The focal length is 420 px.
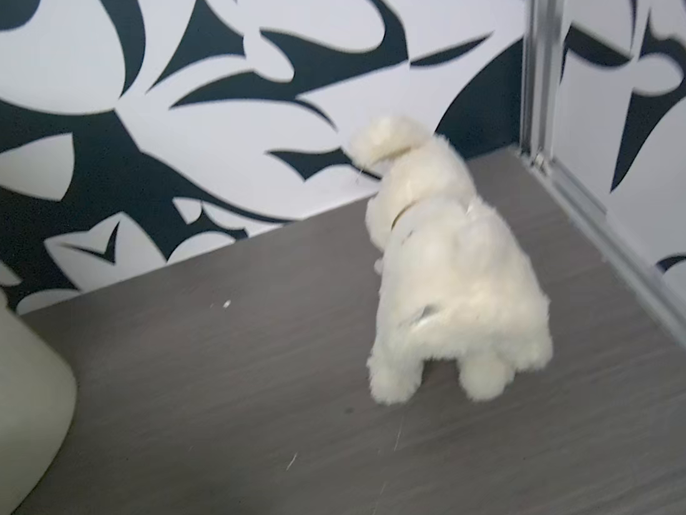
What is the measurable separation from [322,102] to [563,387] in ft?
1.279

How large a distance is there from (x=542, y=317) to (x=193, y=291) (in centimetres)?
43.5

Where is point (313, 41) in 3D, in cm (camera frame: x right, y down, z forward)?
(-2.8, -21.2, 48.1)

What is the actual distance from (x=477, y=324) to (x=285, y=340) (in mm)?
243

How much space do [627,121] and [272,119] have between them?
1.264ft

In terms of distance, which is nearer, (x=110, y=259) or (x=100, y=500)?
(x=100, y=500)

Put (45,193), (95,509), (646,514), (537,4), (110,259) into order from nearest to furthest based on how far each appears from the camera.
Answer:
(646,514) < (95,509) < (537,4) < (45,193) < (110,259)

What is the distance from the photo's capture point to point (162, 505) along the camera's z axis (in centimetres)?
35.1

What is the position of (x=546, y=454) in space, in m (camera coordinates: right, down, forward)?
(0.150, 0.135, 0.281)

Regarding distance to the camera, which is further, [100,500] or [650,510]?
[100,500]

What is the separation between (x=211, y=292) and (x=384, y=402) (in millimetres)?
282

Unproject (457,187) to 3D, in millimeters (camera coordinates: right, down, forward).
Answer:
(97, -53, 349)

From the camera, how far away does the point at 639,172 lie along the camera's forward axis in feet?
1.326

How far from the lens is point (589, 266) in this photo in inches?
15.49

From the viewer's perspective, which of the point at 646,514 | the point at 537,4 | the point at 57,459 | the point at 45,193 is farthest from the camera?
the point at 45,193

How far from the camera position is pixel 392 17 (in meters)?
0.476

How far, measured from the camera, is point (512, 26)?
49.7 centimetres

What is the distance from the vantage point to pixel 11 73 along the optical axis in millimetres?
468

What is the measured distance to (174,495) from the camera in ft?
1.160

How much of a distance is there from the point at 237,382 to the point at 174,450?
0.077 metres

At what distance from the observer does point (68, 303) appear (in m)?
0.616

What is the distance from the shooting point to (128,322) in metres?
0.544

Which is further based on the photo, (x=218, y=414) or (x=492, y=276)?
(x=218, y=414)
